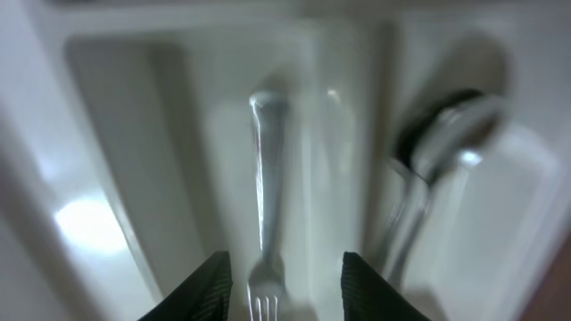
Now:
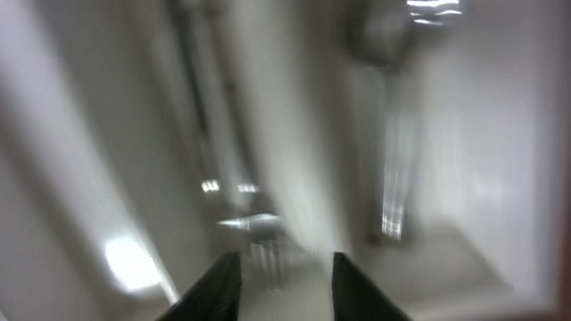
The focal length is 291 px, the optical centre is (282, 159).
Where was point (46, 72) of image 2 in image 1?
[65, 124]
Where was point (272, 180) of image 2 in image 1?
[291, 256]
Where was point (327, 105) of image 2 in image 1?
[363, 203]
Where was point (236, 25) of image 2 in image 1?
[299, 119]
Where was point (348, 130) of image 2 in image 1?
[374, 225]
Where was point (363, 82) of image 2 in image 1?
[402, 190]
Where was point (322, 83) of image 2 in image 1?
[365, 184]
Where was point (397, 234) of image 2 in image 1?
hidden
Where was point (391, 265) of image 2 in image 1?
out of view
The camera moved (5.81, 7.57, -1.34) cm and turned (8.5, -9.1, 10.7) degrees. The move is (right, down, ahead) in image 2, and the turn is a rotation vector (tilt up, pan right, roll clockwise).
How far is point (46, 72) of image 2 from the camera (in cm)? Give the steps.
Match in image 1: (65, 124)
Lens distortion: small
With the camera's turn undone = (65, 124) rotated by (-8.5, 9.1, -10.7) degrees = (131, 201)
Parallax in y = 201 - 72 = 129 px
Pixels from centre = 201 - 159 = 42 px
Depth = (focal length × move down - pixels from centre × move ahead) / parallax = (291 × 7.57 - 42 × (-1.34)) / 129 = (2202.87 - (-56.28)) / 129 = 2259.15 / 129 = 17.5 cm
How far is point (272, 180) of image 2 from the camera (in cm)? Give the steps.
Match in image 1: (291, 256)
Lens distortion: small
With the camera's turn undone = (291, 256) rotated by (-8.5, 9.1, -10.7) degrees = (364, 301)
Parallax in y = 301 - 180 = 121 px
Pixels from centre = 301 - 159 = 142 px
Depth = (focal length × move down - pixels from centre × move ahead) / parallax = (291 × 7.57 - 142 × (-1.34)) / 121 = (2202.87 - (-190.28)) / 121 = 2393.15 / 121 = 19.8 cm
